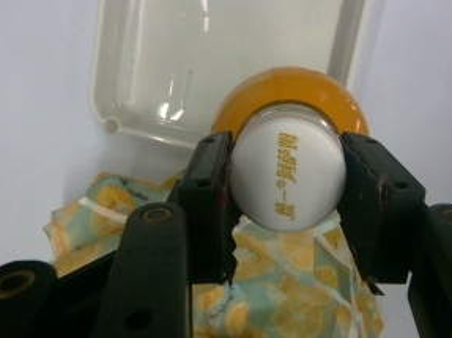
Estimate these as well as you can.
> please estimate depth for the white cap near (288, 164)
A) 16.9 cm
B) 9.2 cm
B
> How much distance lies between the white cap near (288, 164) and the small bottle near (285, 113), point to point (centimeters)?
1.3 cm.
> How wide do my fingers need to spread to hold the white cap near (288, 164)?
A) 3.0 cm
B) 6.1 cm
A
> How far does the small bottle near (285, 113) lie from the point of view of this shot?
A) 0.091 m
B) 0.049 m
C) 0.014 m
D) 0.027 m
A
